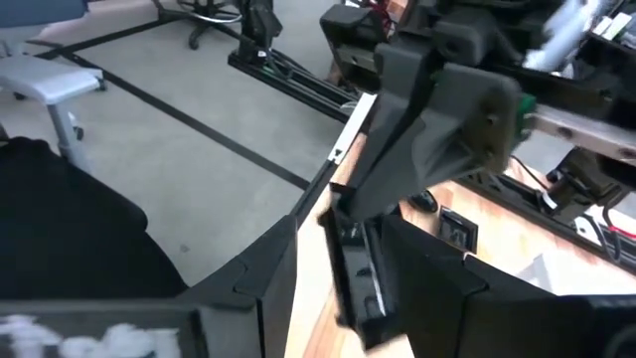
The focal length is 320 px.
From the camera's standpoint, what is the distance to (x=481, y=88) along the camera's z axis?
120 mm

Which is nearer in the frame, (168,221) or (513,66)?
(513,66)

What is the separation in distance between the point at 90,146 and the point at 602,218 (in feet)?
5.460

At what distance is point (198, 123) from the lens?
1.654m

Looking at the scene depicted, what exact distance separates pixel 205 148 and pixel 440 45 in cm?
153.1

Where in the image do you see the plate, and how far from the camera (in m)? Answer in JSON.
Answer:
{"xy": [358, 278], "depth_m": 0.122}

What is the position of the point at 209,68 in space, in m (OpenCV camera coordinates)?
(-0.680, -0.684, 2.037)

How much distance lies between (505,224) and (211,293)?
1.833 feet

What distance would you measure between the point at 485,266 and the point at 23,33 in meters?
1.573

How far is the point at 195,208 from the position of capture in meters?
1.298

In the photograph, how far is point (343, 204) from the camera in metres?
0.137

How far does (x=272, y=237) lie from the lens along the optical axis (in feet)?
0.291

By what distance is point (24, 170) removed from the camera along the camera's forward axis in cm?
51.5

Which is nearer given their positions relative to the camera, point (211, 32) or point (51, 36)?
point (51, 36)

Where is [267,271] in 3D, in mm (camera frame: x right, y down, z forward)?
(-10, 20, 68)

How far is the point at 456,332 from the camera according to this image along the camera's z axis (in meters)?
0.068

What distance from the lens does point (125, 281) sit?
46.8 cm
